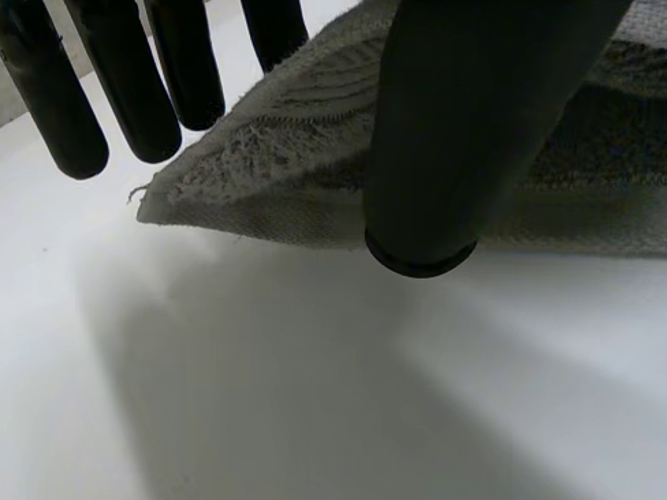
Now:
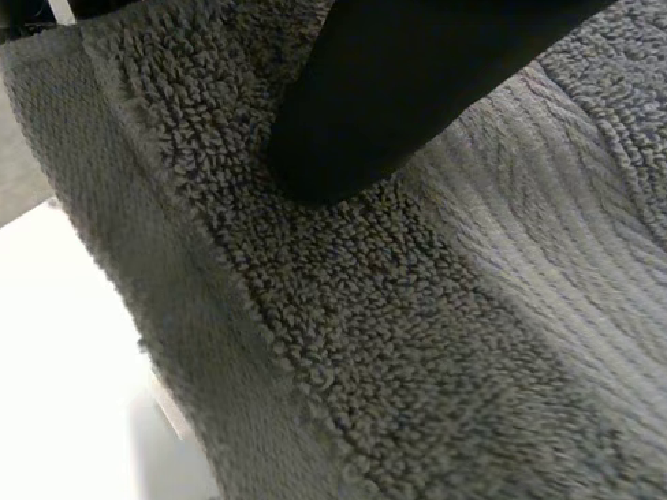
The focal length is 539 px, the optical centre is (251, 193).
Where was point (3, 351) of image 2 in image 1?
out of view
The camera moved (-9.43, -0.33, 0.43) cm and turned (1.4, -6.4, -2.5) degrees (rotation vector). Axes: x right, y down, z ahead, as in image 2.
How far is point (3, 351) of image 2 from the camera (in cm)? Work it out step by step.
In image 1: out of view, so can't triangulate
Estimated depth ~ 37.1 cm
